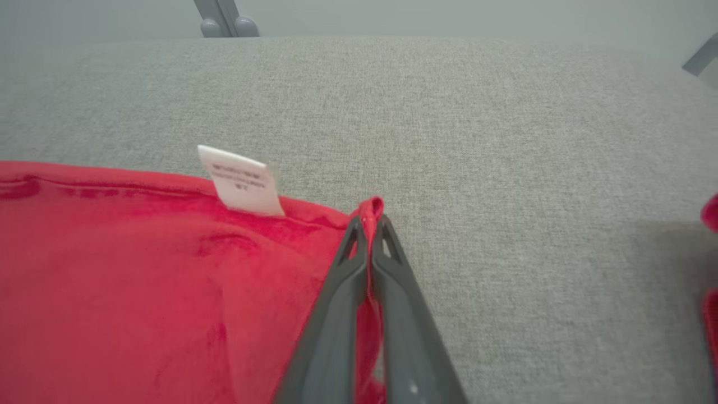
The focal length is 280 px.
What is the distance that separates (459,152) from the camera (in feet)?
0.526

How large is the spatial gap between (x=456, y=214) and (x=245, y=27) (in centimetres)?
57.5

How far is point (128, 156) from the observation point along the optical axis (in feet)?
0.525

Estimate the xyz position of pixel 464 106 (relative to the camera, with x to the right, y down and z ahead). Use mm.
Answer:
(71, -63, 183)

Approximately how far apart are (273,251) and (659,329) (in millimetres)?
171

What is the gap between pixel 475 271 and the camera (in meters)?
0.124

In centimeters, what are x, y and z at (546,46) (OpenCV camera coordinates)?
(16.3, -13.2, 23.1)

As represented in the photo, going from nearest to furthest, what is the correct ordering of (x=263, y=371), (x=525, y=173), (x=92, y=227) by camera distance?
(x=263, y=371)
(x=92, y=227)
(x=525, y=173)

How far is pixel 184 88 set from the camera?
0.644 feet

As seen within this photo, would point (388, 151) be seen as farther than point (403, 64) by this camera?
No

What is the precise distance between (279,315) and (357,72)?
0.174 m

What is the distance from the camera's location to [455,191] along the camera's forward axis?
0.146 m

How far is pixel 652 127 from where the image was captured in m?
0.177

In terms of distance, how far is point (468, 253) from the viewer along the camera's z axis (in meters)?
0.128

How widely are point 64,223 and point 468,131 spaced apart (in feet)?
0.722

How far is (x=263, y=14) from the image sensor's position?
0.507 metres

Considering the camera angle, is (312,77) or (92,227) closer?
(92,227)

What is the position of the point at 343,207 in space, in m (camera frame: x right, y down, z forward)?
(-0.007, 0.004, 0.140)

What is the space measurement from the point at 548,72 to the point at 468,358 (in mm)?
217

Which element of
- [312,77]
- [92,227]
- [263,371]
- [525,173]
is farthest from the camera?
[312,77]

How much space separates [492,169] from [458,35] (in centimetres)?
47.9

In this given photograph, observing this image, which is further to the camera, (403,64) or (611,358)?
(403,64)

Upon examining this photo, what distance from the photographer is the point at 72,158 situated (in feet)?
0.525
